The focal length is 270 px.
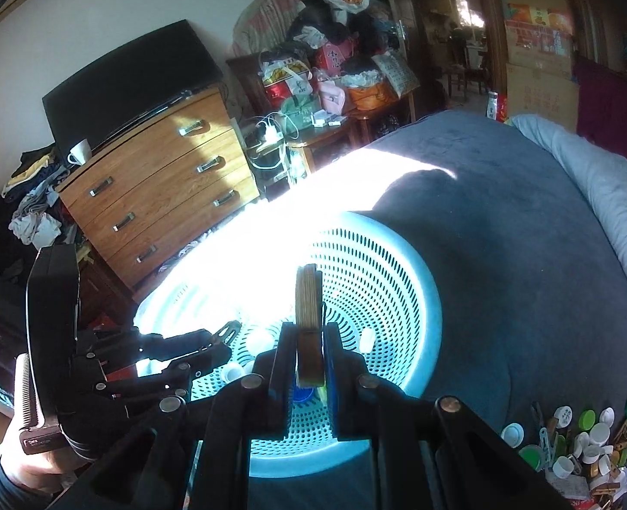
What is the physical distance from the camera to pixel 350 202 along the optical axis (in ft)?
1.919

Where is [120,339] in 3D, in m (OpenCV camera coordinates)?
(-0.158, 0.068, 0.167)

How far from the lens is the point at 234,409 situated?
0.204 ft

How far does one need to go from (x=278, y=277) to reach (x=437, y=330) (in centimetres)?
27.0

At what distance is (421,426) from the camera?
0.062 meters

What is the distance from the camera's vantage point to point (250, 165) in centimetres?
120.7

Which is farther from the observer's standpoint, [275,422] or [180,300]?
[180,300]

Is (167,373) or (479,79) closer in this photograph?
(167,373)

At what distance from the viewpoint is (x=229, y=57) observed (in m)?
1.141

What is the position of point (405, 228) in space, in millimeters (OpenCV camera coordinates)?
(178, -52, 492)

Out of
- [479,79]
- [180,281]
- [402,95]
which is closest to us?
[180,281]

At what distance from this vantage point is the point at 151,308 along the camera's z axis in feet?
0.992

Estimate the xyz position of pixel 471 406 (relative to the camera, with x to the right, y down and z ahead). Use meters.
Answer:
(0.192, 0.181, 0.240)

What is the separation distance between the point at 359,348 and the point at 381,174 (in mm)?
470

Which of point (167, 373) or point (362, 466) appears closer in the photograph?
point (167, 373)

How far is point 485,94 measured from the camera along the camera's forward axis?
287.1cm

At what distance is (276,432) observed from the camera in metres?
0.063

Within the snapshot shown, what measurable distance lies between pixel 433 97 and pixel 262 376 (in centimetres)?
296.3

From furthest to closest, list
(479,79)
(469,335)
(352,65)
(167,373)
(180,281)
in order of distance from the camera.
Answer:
1. (479,79)
2. (352,65)
3. (180,281)
4. (469,335)
5. (167,373)

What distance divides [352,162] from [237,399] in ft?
2.419

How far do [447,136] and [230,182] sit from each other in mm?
929

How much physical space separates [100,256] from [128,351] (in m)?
1.074

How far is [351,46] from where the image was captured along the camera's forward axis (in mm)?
1277
